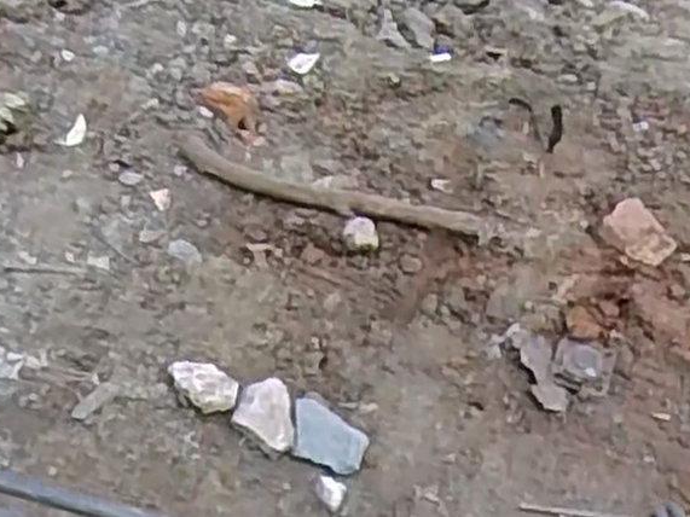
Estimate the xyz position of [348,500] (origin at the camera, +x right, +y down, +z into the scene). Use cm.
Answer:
(0.2, 14.9, 57.1)

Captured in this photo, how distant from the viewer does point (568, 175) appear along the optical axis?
29.21 inches

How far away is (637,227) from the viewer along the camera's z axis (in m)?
0.70

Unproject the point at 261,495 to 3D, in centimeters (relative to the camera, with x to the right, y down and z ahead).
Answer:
(-5.1, 14.4, 56.4)

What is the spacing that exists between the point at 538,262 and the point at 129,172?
1.038 ft

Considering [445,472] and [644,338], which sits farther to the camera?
[644,338]

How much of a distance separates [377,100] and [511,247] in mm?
190

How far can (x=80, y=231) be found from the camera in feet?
2.23

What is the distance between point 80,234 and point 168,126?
4.63 inches

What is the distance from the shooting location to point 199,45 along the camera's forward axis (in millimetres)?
819

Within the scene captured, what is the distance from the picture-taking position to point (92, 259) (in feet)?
2.19

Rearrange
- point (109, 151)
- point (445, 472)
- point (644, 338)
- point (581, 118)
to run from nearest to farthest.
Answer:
point (445, 472)
point (644, 338)
point (109, 151)
point (581, 118)

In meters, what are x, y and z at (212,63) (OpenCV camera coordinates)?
(-0.114, -0.168, 0.801)

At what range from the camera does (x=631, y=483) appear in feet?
1.96

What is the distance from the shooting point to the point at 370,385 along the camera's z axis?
62.5 cm

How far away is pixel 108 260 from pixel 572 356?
0.34m

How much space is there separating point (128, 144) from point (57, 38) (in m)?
0.15

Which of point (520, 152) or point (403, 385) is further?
point (520, 152)

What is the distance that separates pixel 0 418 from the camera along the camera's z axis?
57.2cm

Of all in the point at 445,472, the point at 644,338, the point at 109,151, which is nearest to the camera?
the point at 445,472

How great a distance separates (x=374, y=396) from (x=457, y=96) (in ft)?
1.02

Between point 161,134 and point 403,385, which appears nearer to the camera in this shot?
point 403,385

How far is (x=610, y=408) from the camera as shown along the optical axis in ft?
2.05
